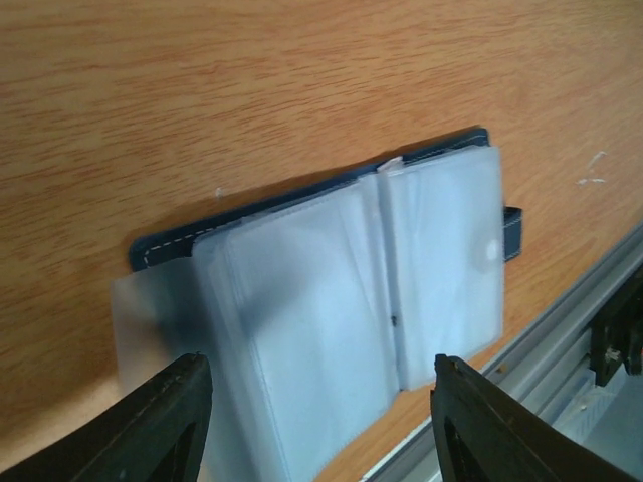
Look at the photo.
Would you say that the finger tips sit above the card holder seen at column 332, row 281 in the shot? no
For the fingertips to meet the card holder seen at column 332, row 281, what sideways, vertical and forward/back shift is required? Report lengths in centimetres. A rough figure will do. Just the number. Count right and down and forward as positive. +0, +0, +4
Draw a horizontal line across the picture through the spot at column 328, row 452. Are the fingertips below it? no
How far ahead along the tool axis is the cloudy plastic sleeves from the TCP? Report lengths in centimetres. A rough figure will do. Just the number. 3
